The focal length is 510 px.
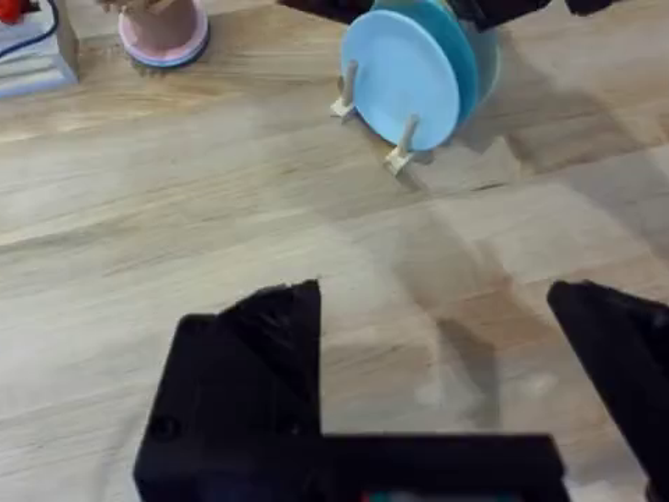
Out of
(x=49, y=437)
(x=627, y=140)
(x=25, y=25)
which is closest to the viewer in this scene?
(x=49, y=437)

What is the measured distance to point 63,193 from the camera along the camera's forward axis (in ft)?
1.39

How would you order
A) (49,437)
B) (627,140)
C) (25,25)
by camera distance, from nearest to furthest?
(49,437)
(25,25)
(627,140)

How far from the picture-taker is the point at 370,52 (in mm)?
387

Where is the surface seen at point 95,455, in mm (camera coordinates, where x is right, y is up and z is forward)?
(-178, -152, 371)

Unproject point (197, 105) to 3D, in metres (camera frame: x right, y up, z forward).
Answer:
(-0.123, 0.131, 0.454)

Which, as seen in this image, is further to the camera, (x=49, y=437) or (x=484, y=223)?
(x=484, y=223)

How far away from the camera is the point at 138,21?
1.376ft

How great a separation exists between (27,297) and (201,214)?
0.499 feet

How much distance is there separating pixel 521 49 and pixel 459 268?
9.07 inches

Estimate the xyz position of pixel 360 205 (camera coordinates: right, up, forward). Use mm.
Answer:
(22, 39, 440)

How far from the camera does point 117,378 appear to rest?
38.7 centimetres

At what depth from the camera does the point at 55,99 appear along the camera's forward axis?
446 millimetres

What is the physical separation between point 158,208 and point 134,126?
0.266 ft

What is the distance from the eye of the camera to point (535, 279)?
433mm

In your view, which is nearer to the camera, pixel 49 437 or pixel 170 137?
pixel 49 437

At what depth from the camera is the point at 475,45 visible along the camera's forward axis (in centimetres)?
35.7

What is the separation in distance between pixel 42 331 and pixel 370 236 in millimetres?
273

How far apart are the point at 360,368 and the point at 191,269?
15.9 centimetres

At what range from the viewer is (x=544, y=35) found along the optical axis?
50.1 cm

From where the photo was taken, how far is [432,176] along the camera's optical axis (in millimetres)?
452

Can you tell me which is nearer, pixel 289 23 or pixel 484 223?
pixel 484 223

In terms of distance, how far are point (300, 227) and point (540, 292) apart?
0.21 m
